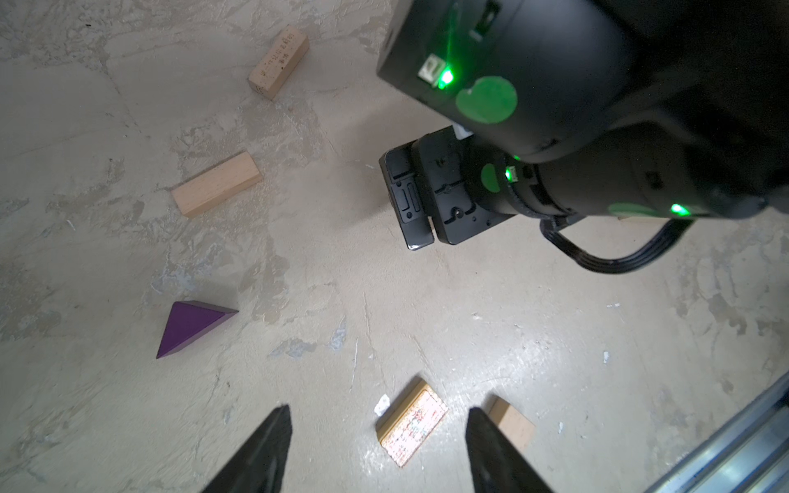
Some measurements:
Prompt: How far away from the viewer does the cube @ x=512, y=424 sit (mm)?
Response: Depth: 238 millimeters.

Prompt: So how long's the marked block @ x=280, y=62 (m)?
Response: 0.078 meters end to end.

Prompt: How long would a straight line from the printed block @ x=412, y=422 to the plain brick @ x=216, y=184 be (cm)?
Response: They're about 26.3 centimeters apart.

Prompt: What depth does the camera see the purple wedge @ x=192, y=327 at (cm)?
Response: Maybe 21.7 centimeters.

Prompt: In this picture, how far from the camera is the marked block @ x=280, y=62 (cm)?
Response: Looks like 28.4 centimeters.

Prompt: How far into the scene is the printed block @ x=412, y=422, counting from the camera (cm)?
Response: Approximately 23.4 centimeters.

